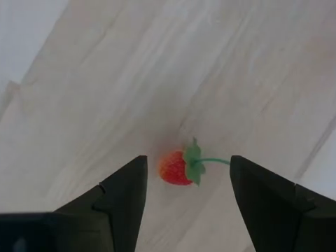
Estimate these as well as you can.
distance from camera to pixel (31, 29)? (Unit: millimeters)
134
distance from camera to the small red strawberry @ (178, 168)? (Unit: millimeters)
136
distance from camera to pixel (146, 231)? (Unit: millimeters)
155
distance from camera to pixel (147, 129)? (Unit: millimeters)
147
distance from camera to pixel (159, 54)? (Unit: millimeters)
142
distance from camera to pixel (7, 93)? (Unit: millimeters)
137
